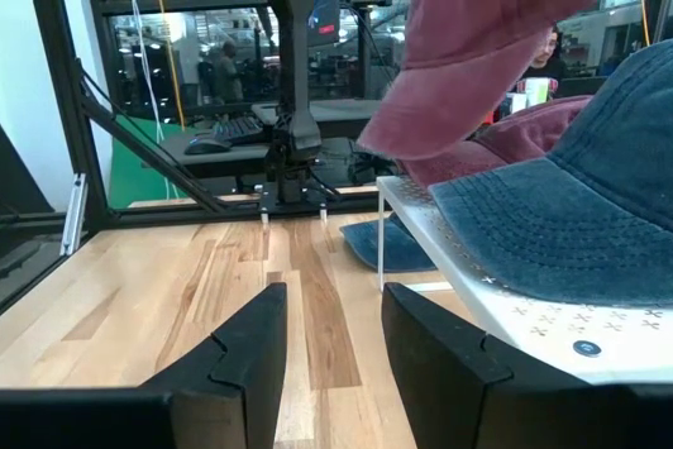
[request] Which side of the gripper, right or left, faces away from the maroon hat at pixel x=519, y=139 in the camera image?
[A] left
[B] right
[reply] A
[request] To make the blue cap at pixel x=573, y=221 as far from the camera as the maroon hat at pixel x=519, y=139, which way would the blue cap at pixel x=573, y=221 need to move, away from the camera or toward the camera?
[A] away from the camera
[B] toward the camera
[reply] A
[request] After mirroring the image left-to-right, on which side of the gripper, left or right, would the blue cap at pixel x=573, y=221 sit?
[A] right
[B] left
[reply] B
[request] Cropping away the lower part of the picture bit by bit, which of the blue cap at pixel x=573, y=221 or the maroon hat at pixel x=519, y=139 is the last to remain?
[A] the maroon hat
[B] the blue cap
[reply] A
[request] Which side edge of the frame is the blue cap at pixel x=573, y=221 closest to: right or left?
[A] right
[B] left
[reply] A
